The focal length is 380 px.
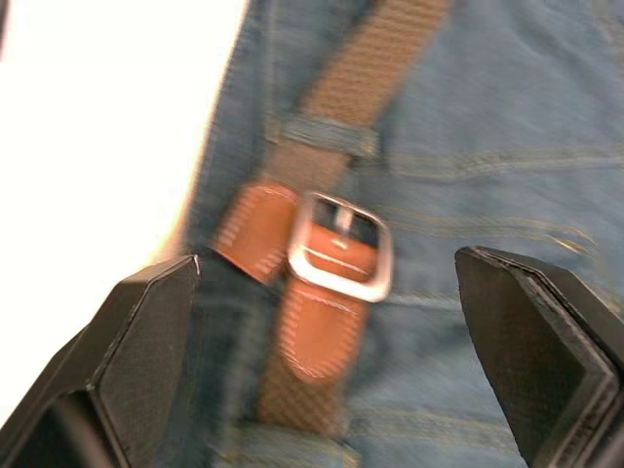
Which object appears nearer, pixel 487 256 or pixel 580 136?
pixel 487 256

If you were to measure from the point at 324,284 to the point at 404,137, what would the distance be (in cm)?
9.9

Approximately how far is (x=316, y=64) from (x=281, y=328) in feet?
0.447

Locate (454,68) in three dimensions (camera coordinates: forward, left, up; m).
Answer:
(0.223, -0.083, 0.094)

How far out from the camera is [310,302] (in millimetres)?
148

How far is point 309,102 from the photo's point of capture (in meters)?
0.191

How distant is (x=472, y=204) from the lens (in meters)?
0.196

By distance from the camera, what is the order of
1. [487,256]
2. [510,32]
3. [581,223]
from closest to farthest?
[487,256] → [581,223] → [510,32]

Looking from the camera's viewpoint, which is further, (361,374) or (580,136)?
(580,136)

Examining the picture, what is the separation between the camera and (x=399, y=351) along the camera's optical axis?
6.50 inches

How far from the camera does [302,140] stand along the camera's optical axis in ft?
0.595

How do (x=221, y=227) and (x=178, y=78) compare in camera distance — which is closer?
(x=221, y=227)

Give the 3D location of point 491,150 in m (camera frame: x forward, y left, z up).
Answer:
(0.209, -0.098, 0.044)

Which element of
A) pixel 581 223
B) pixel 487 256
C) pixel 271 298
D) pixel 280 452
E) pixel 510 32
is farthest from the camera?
pixel 510 32

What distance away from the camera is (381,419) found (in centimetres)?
15.5

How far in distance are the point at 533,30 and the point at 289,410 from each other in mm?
262

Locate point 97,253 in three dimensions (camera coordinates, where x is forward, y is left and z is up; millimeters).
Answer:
(170, 95, -10)

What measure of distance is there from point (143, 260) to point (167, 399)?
4.13 inches

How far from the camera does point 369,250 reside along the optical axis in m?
0.161

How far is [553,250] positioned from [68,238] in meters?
0.231

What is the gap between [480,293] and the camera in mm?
87

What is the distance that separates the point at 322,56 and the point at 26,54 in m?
0.150

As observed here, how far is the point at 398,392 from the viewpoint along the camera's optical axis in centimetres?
15.9
